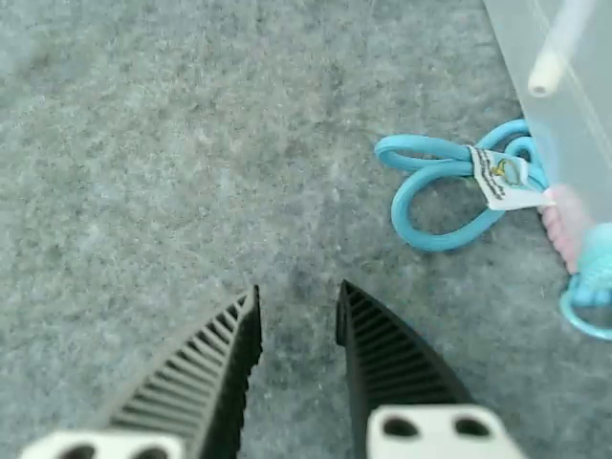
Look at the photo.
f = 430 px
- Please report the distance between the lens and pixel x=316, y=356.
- about 149 millimeters
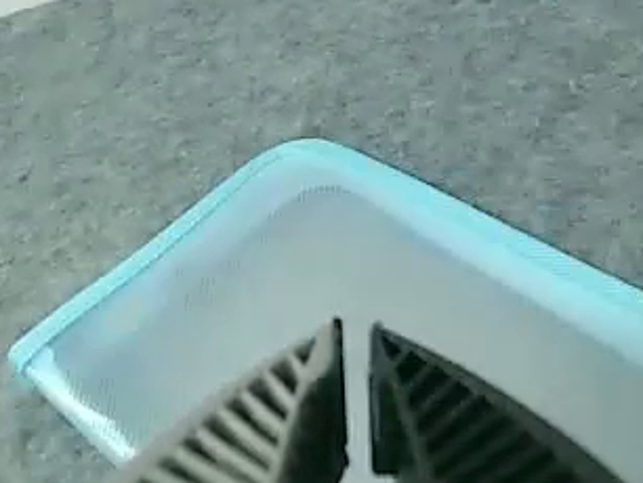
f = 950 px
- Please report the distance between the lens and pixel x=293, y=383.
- about 116 millimeters
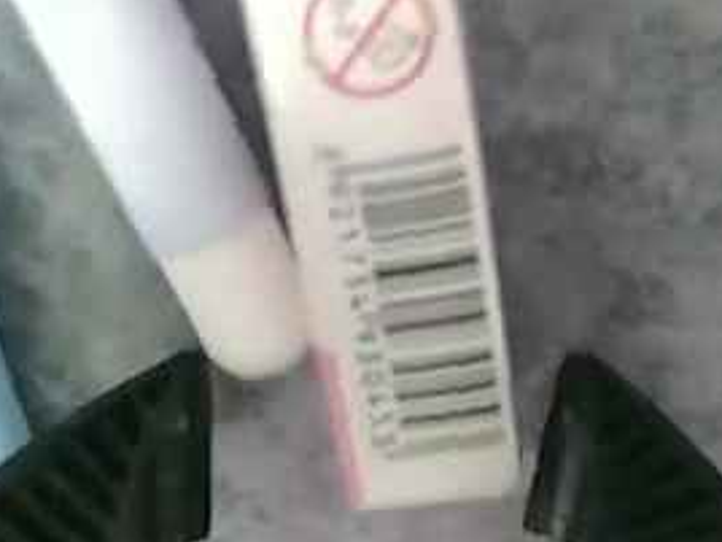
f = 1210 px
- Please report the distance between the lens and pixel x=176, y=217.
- about 110 millimeters
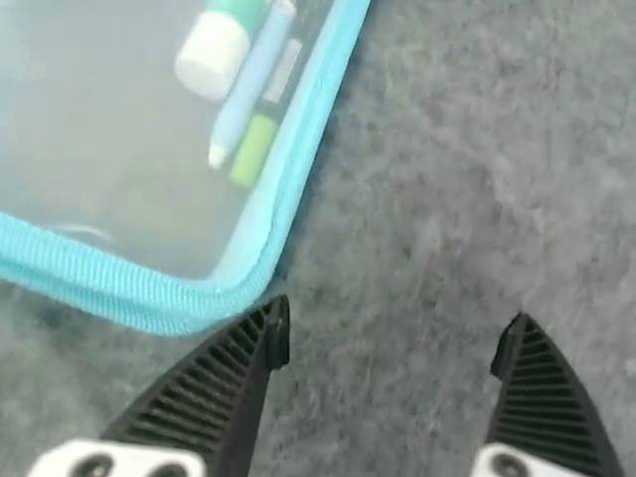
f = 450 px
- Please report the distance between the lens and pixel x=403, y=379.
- about 160 millimeters
